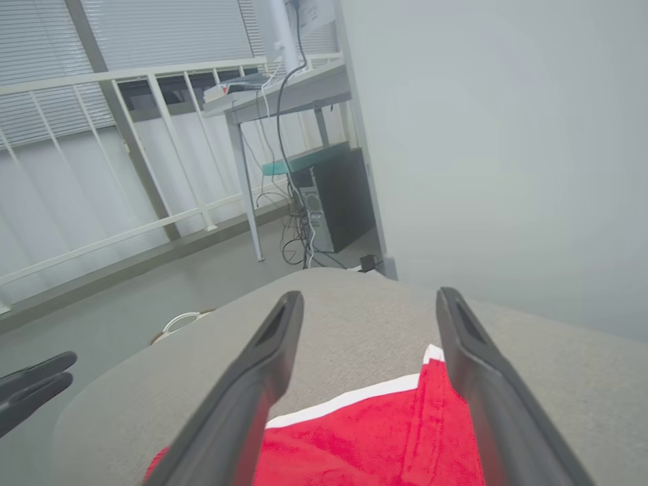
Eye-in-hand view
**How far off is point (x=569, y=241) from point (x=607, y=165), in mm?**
146 millimetres

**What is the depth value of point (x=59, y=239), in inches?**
73.4 inches

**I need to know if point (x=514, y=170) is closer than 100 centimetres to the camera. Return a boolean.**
true

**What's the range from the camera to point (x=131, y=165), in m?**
1.948 metres

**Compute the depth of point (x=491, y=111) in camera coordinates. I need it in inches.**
24.0 inches

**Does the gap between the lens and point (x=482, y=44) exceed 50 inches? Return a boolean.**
false

